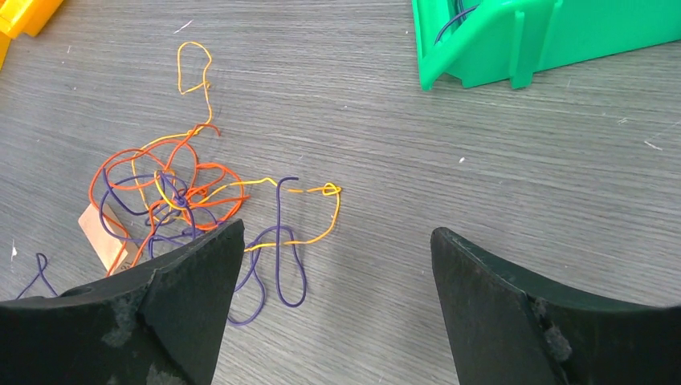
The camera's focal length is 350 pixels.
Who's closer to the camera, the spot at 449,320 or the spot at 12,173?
spot at 449,320
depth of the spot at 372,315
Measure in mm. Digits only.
212
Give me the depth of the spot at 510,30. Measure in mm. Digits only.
163
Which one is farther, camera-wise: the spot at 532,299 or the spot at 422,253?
spot at 422,253
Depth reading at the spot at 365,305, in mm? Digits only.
215
